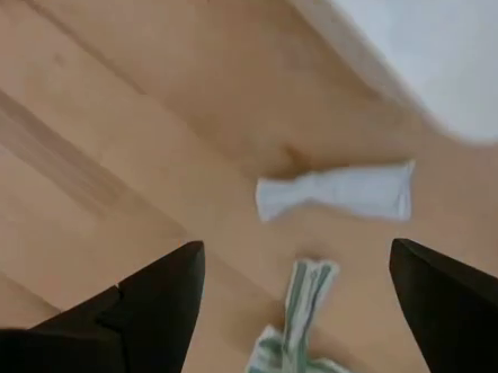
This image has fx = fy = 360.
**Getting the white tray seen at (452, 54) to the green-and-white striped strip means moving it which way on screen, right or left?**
left

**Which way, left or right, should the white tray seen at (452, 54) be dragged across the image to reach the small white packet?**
left

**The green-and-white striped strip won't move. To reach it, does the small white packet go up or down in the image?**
down

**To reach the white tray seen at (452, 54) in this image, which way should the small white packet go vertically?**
up

